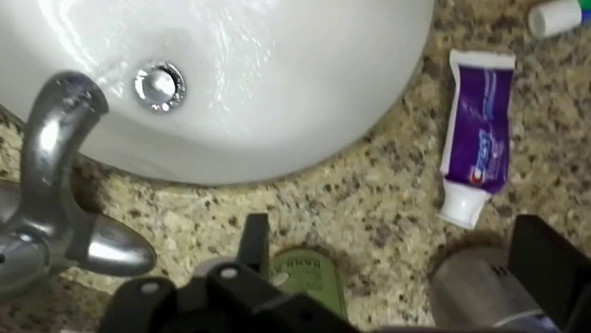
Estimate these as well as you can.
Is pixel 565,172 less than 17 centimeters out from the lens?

Nope

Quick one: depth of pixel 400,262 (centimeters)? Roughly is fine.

Maybe 38 centimeters.

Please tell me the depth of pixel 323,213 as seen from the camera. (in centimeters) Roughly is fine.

It's about 37 centimeters away.

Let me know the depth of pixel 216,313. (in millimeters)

The depth is 110 millimeters.

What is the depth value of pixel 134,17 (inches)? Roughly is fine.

Estimated at 18 inches.

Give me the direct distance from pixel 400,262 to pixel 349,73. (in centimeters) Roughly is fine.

~17 centimeters

